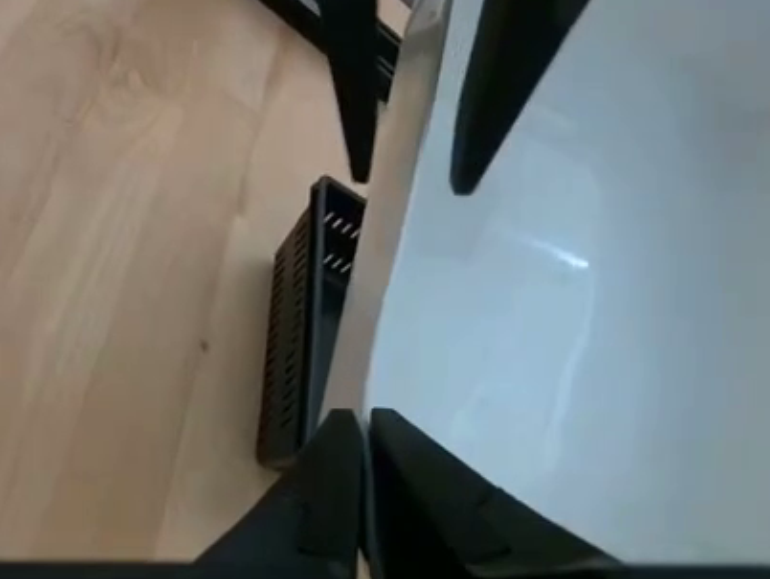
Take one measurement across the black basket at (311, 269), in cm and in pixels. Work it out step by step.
Real span ≈ 14.6 cm
Edge pixels: (269, 467), (331, 178)
Apparent span = sqrt((331 - 269)^2 + (467 - 178)^2) = 296 px
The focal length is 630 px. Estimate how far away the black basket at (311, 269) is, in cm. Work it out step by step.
Distance from the camera = focal length * real span / apparent span = 630 * 14.6 / 296 = 31.1 cm
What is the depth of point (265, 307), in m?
0.336
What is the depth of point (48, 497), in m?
0.227
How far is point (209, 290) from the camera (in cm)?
31.5
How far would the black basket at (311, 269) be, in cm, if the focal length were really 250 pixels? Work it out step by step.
Distance from the camera = focal length * real span / apparent span = 250 * 14.6 / 296 = 12.3 cm
